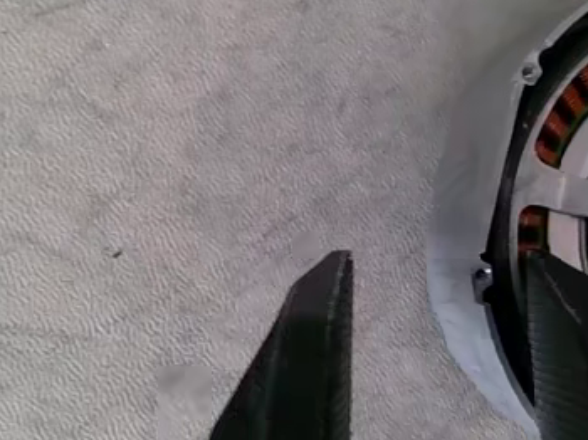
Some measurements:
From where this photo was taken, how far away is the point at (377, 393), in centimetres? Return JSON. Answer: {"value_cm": 13.2}
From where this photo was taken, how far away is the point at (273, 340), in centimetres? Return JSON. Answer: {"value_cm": 7.9}
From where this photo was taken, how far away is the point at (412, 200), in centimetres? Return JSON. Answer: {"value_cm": 13.3}
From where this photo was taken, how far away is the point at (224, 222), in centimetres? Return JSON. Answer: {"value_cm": 12.6}
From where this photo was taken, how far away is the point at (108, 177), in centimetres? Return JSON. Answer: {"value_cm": 12.2}
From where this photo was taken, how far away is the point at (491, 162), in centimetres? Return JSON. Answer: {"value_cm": 10.6}
